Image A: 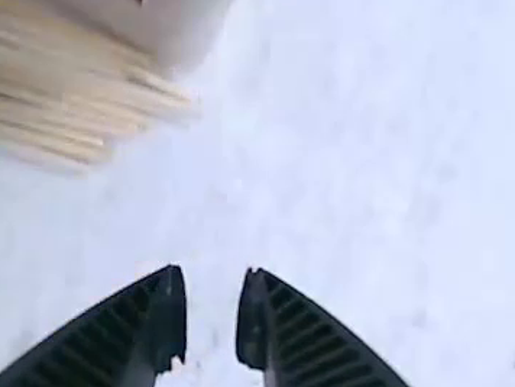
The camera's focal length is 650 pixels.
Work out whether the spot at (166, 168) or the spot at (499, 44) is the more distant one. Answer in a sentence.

Between the spot at (166, 168) and the spot at (499, 44), the object deeper in the scene is the spot at (499, 44).

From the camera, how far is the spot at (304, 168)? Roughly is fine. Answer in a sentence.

The estimated depth of the spot at (304, 168) from the camera is 283 millimetres.

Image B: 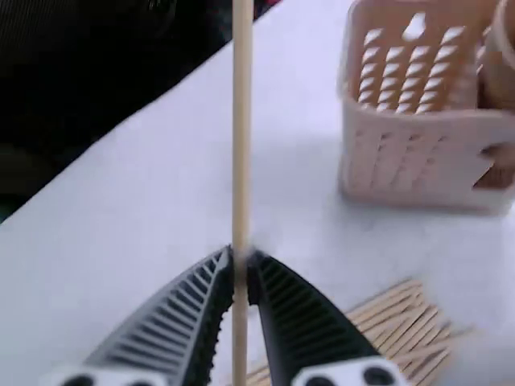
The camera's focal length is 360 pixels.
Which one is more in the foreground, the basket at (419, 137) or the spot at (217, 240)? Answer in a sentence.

Between the basket at (419, 137) and the spot at (217, 240), the one closer to the camera is the basket at (419, 137).

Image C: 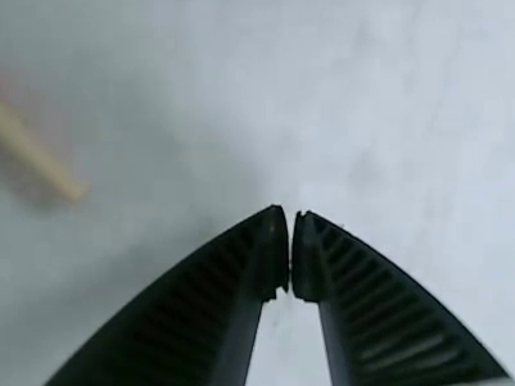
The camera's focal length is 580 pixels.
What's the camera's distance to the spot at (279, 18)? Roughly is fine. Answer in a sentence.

Judging by eye, the spot at (279, 18) is 160 millimetres from the camera.

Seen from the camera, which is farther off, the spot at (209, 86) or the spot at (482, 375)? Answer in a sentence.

Between the spot at (209, 86) and the spot at (482, 375), the one lying at greater depth is the spot at (209, 86).

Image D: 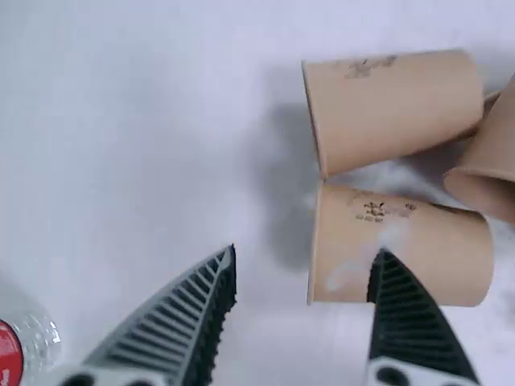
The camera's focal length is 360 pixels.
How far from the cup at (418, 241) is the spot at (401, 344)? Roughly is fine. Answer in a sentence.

In the real scene, the spot at (401, 344) and the cup at (418, 241) are separated by 96 millimetres, point to point.

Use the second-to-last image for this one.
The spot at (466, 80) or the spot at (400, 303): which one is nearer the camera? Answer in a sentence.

Between the spot at (466, 80) and the spot at (400, 303), the one closer to the camera is the spot at (400, 303).

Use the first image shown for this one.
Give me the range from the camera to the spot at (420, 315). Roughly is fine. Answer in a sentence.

The spot at (420, 315) is at a depth of 287 millimetres.

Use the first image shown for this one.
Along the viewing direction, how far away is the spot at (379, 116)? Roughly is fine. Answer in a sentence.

The distance between the lens and the spot at (379, 116) is 295 millimetres.

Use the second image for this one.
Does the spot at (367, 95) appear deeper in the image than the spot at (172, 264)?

no

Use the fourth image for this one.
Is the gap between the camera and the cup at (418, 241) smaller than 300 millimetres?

yes

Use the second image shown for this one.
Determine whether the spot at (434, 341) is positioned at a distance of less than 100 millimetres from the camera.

no

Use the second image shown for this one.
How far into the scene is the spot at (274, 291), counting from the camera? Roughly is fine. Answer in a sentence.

The scene depth at the spot at (274, 291) is 108 millimetres.

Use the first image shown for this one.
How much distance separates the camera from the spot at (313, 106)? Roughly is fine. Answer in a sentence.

The depth of the spot at (313, 106) is 287 millimetres.

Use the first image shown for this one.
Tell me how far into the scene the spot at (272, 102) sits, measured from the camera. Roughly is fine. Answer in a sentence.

The spot at (272, 102) lies at roughly 283 millimetres from the camera.

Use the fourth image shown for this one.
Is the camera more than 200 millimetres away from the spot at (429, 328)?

no

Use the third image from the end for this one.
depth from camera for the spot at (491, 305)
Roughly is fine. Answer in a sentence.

The range from the camera to the spot at (491, 305) is 289 millimetres.

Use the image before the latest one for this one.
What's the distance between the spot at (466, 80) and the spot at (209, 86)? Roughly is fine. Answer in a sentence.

The distance from the spot at (466, 80) to the spot at (209, 86) is 81 millimetres.

